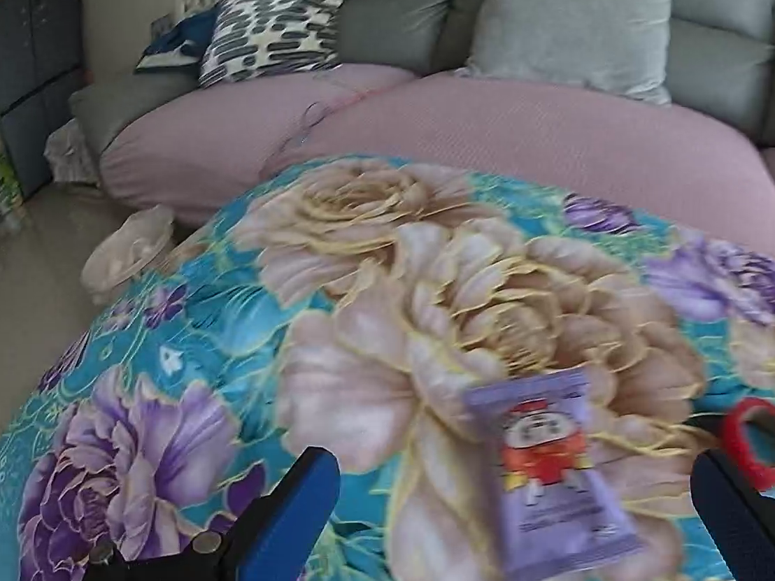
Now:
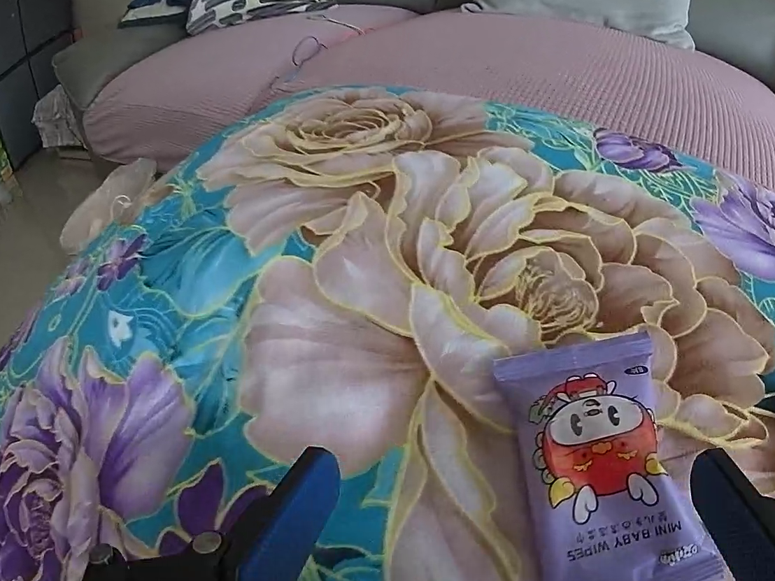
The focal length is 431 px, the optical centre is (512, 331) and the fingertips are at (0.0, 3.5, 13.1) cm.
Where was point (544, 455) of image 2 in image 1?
[502, 455]
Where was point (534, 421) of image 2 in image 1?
[496, 432]
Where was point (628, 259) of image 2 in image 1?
[582, 310]
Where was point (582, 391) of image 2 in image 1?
[532, 410]
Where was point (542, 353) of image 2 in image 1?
[505, 384]
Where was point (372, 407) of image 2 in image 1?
[379, 423]
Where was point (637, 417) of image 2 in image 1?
[571, 428]
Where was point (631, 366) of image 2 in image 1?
[569, 392]
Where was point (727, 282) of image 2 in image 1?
[667, 326]
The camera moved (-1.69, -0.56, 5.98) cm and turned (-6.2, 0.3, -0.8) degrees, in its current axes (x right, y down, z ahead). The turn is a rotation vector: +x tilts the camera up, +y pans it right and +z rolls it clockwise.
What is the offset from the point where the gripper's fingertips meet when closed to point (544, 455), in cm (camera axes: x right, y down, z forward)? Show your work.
In image 1: (502, 455)
Lens distortion: small
Without the rotation = (502, 455) rotated by (6.2, -0.3, 0.8) degrees = (499, 406)
Shift in y = 406 - 455 = -49 px
Pixels from centre = 406 - 331 = 75 px
Depth = (focal length · move down - pixels from centre · move ahead) / shift = (431 · (-0.56) - 75 · 5.98) / (-49) = (-241.36 - 448.5) / (-49) = -689.86 / (-49) = 14.1 cm
Right of the camera ≈ 1.1 cm
Down from the camera ≈ 4.2 cm
From the fingertips = (right, down, depth) - fingertips = (1.1, 4.2, 14.1) - (0.0, 3.5, 13.1) = (1.1, 0.7, 1.0) cm
Between the fingers? maybe
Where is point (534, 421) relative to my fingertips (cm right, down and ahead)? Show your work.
In image 1: (496, 432)
Lens distortion: small
Without the rotation = (496, 432) rotated by (6.2, -0.3, 0.8) degrees = (493, 384)
Shift in x = 493 - 534 = -41 px
Pixels from centre = 493 - 512 = -19 px
Depth = (focal length · move right - pixels from centre · move ahead) / shift = (431 · (-1.69) - (-19) · 5.98) / (-41) = (-728.39 - (-113.62)) / (-41) = -614.77 / (-41) = 15.0 cm
Right of the camera = (x - centre x) · depth / focal length = (534 - 512) · 15.0 / 431 = 0.8 cm
Down from the camera = (y - centre y) · depth / focal length = (421 - 331) · 15.0 / 431 = 3.1 cm
From the fingertips = (right, down, depth) - fingertips = (0.8, 3.1, 15.0) - (0.0, 3.5, 13.1) = (0.8, -0.4, 1.9) cm
Between the fingers? no
